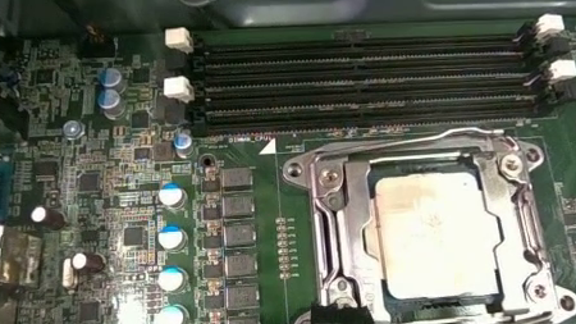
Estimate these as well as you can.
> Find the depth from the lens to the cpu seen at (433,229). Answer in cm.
It's roughly 18.2 centimeters from the lens.
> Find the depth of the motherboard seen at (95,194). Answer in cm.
It's roughly 18.6 centimeters from the lens.
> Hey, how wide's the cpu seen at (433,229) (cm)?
Somewhere near 5.0 centimeters.
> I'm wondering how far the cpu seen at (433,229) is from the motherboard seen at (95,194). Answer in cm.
Close to 12.4 centimeters.
